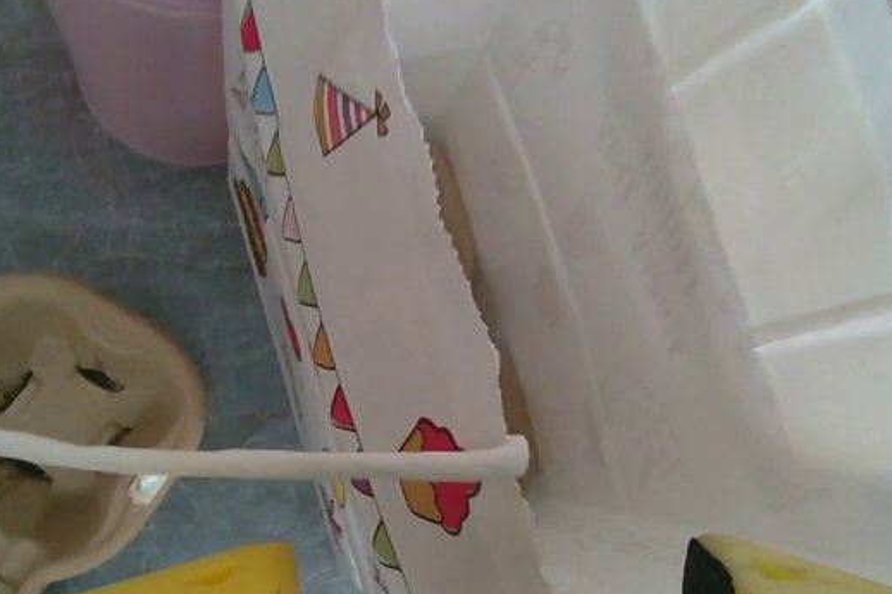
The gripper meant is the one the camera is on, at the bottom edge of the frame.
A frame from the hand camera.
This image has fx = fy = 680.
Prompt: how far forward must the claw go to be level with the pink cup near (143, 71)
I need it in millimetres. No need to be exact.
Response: 207 millimetres

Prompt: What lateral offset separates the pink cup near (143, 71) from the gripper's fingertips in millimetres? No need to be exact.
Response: left by 135 millimetres

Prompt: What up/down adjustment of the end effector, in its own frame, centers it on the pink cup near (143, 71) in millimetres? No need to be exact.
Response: up by 46 millimetres

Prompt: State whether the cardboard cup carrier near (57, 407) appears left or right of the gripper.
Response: left

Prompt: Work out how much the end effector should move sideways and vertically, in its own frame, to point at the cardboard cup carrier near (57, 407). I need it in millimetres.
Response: left by 187 millimetres / down by 88 millimetres

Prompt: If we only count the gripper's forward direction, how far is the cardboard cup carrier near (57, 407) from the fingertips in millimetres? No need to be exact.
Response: 174 millimetres

